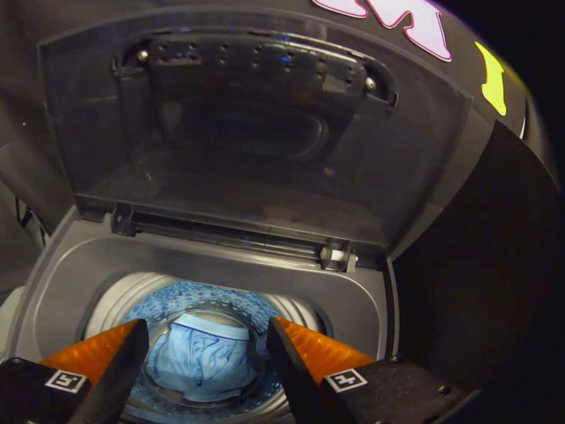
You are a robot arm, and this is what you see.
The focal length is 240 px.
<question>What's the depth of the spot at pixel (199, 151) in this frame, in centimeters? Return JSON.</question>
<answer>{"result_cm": 17.0}</answer>
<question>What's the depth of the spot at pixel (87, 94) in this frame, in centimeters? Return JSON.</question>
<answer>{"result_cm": 11.7}</answer>
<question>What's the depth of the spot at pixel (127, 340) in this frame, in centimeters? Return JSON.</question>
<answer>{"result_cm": 9.1}</answer>
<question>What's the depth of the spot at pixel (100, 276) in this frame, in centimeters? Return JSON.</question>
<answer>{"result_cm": 20.5}</answer>
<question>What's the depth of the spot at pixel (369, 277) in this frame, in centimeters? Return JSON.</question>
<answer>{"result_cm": 23.8}</answer>
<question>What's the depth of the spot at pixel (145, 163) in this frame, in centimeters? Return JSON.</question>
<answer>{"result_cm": 17.2}</answer>
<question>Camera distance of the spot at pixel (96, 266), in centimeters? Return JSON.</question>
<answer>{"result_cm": 19.9}</answer>
